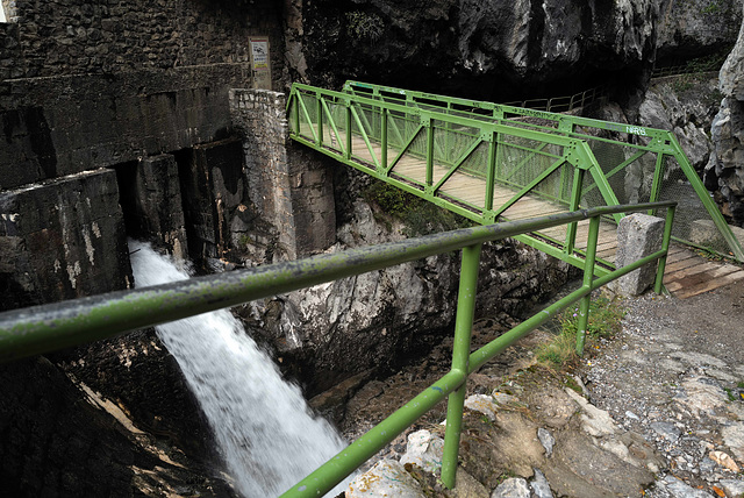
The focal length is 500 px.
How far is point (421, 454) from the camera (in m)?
1.838
